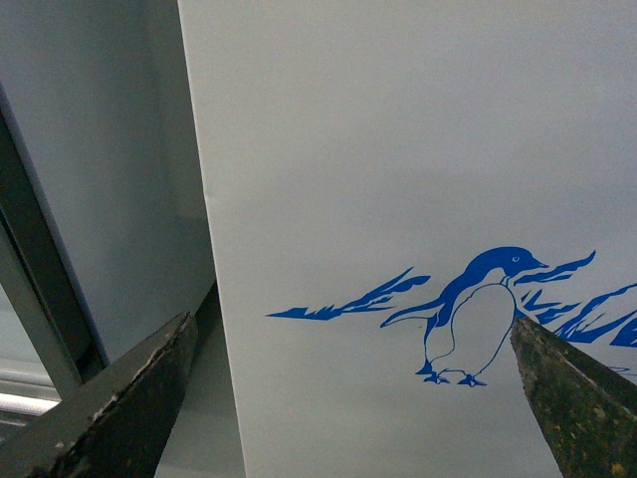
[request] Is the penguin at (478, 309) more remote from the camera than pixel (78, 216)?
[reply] no
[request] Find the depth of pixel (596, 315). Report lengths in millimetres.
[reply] It's 257 millimetres away.
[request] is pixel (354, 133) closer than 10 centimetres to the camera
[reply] no
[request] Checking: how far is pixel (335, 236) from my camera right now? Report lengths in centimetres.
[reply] Somewhere near 24.6 centimetres.
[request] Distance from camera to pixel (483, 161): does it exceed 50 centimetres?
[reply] no
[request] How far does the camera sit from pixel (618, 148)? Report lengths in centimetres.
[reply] The depth is 20.3 centimetres.
